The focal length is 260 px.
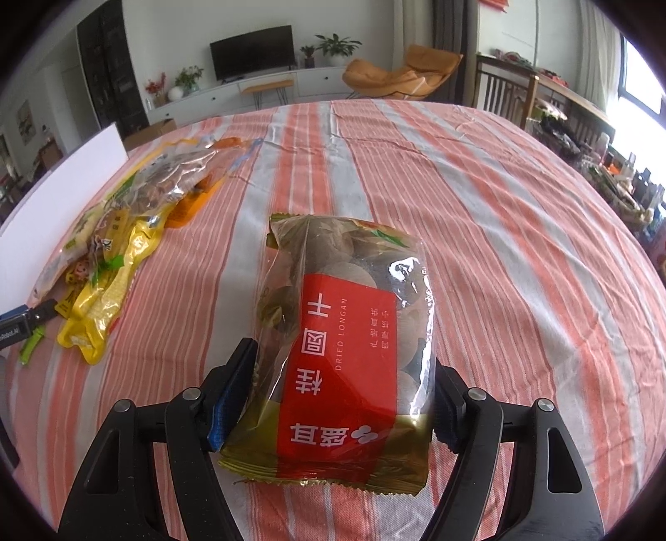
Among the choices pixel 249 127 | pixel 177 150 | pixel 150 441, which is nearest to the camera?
pixel 150 441

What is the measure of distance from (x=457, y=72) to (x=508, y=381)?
259.4 centimetres

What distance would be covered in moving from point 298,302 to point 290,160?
0.741ft

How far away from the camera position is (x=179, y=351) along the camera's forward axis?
0.13 metres

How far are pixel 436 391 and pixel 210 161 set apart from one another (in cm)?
27.0

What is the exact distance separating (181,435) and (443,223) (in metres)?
0.20

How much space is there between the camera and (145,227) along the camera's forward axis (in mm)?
170

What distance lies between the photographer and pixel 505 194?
209mm

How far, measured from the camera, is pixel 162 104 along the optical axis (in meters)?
2.00

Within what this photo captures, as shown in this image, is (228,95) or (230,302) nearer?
(230,302)

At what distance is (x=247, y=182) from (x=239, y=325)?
164 millimetres

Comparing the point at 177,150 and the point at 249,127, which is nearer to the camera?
the point at 177,150

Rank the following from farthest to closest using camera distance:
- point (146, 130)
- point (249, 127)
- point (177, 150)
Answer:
point (146, 130) > point (249, 127) > point (177, 150)

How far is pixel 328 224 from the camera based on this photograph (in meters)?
0.11

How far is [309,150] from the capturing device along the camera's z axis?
0.910 ft

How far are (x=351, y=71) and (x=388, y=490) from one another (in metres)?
2.15

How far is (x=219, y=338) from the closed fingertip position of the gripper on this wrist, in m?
0.06

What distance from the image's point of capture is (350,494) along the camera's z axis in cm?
8.1

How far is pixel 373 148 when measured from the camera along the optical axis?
10.70 inches

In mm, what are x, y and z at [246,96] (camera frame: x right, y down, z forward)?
(-864, -1850, 2081)

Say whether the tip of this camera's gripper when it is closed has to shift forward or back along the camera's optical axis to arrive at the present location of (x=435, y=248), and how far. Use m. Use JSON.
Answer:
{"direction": "forward", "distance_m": 0.038}

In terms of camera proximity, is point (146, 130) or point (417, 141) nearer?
point (417, 141)

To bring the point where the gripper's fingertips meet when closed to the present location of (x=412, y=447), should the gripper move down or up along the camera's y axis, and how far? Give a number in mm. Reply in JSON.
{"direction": "down", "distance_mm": 21}

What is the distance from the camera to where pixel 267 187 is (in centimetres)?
23.0

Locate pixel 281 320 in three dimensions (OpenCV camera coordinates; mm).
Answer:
(-18, 16, 91)

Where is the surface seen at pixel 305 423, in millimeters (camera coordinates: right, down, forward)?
(-7, 45, 69)

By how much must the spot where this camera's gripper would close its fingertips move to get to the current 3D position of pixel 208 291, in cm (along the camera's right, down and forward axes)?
(-8.1, -2.6, 2.7)
